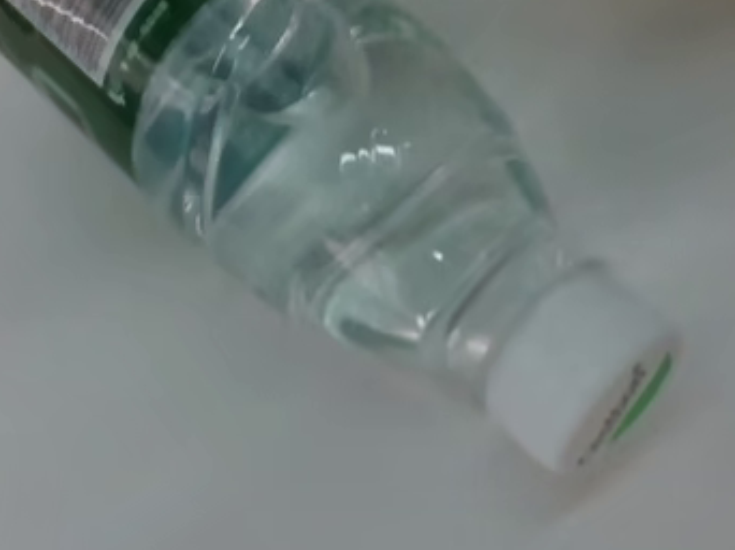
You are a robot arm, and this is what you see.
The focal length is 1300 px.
1. What distance separates the spot at pixel (265,426) from the camera?
~257 mm
2. From where this photo was taken, how far away is the spot at pixel (155,265)?
~279 mm
3. Where along the depth axis is the spot at pixel (705,78), counting from the camera?
~277 mm
4. How far are the spot at pixel (705,78) and the spot at pixel (452,157) from each other?
~82 mm
5. I need to know: is the spot at pixel (151,310) over 400 mm from the camera? (yes/no)
no
